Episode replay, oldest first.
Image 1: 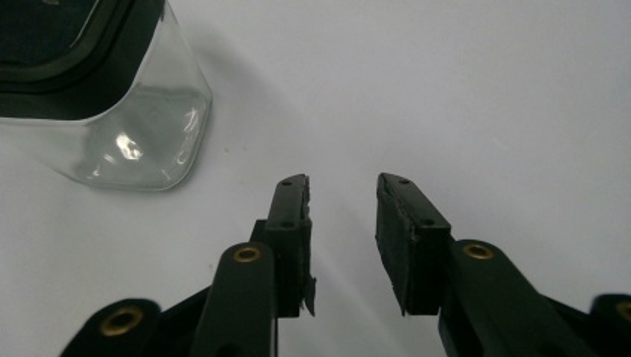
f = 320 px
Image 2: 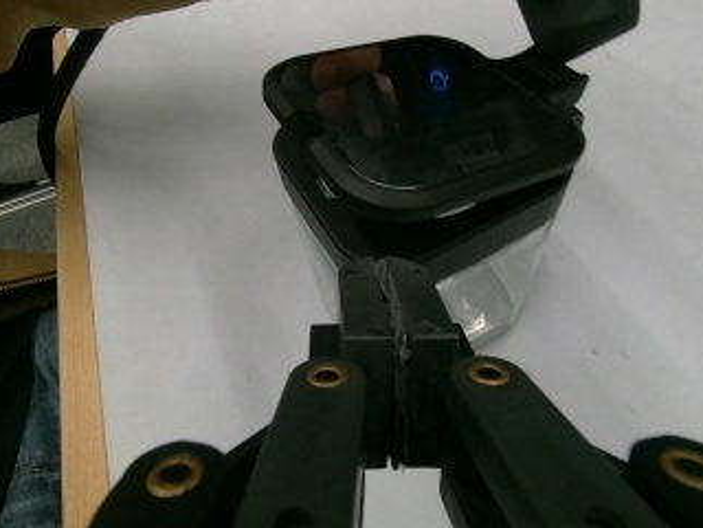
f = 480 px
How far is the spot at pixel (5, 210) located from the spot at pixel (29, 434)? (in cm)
~126.9 cm
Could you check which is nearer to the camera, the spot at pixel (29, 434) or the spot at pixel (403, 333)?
The spot at pixel (403, 333)
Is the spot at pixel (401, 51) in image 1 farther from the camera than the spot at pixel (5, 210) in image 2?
Nope
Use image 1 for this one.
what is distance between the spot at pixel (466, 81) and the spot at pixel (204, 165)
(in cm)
~16.1 cm
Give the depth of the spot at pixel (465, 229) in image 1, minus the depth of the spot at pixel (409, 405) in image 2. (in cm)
8.3 cm
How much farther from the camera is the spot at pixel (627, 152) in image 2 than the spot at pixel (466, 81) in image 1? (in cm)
4.7 cm
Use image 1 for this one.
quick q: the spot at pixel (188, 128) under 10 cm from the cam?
Nope
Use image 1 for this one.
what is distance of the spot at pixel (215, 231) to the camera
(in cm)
~15.9 cm
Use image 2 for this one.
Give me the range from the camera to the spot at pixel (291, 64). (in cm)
~14.7 cm
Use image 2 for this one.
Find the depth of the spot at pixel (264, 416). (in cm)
~18.2 cm
